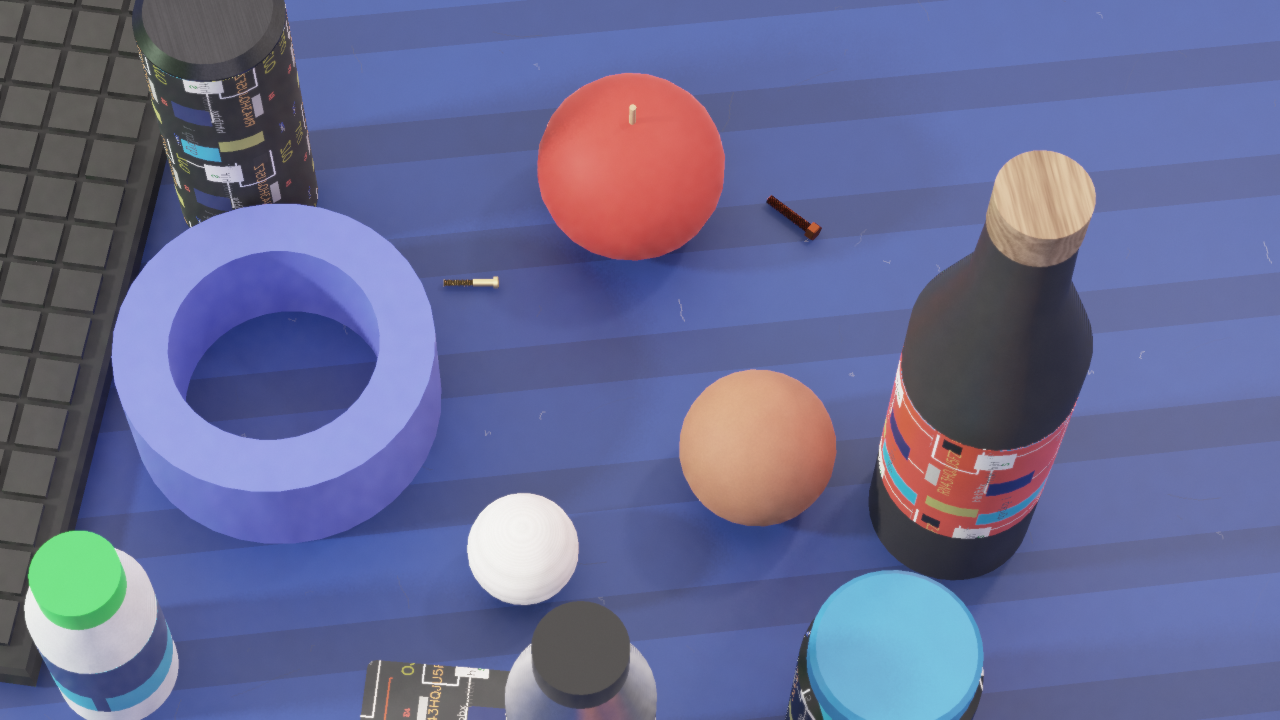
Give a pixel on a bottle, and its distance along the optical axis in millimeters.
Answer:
[99, 628], 889 millimeters

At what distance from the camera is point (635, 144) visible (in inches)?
38.92

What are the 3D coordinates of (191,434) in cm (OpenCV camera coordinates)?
(-15.8, 2.6, 95.2)

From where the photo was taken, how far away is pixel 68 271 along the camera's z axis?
3.330ft

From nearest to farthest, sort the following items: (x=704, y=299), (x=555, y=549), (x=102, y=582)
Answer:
(x=102, y=582) < (x=555, y=549) < (x=704, y=299)

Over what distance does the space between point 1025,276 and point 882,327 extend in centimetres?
22.5

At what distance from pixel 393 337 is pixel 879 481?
0.18 meters

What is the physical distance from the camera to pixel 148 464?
3.213 feet

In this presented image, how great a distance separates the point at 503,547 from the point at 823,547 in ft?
0.40

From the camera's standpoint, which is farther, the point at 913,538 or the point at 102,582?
the point at 913,538

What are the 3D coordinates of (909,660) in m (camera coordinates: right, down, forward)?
(0.086, 0.096, 0.864)

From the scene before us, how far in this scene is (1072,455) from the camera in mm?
1008

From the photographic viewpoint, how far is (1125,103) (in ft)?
3.53

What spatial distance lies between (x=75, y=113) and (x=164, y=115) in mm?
103

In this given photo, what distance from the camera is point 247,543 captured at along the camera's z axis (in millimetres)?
986

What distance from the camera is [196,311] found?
39.07 inches

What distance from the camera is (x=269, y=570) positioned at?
98.1cm
